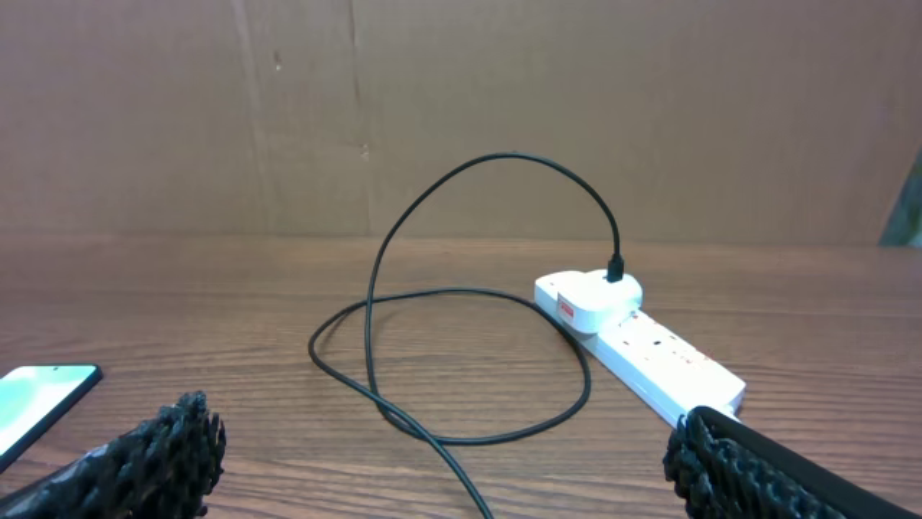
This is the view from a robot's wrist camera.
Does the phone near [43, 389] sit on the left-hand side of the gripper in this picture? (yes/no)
Yes
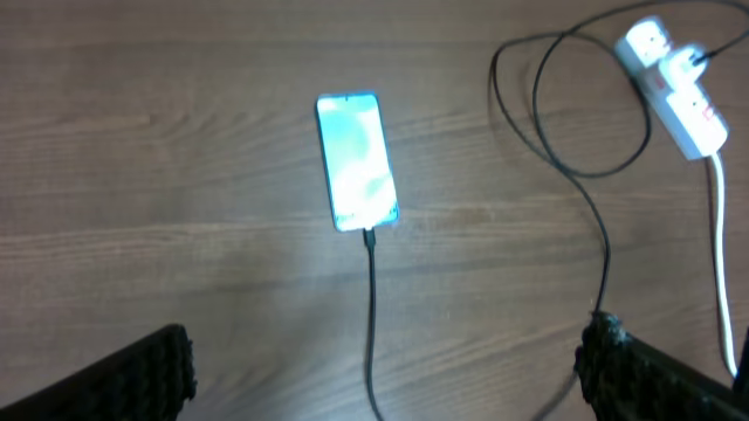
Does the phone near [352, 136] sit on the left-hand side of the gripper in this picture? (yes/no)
Yes
